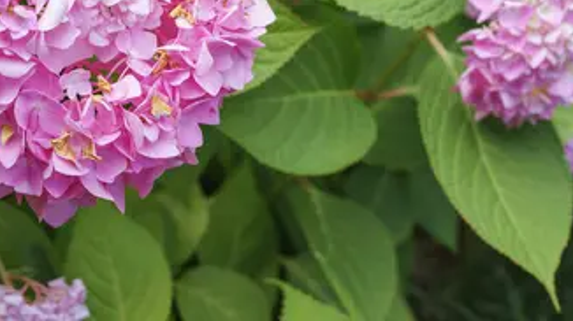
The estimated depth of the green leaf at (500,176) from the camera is 90 centimetres.
